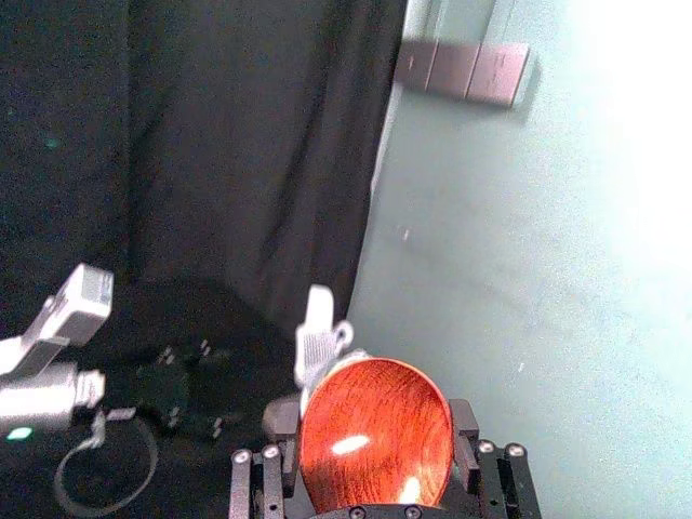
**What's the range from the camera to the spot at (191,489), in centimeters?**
44.8

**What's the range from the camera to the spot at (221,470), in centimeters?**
47.8

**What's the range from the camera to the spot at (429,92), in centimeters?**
85.5

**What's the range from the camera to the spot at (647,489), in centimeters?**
67.3

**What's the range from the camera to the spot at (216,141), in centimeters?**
80.0

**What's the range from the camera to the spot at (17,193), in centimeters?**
65.9

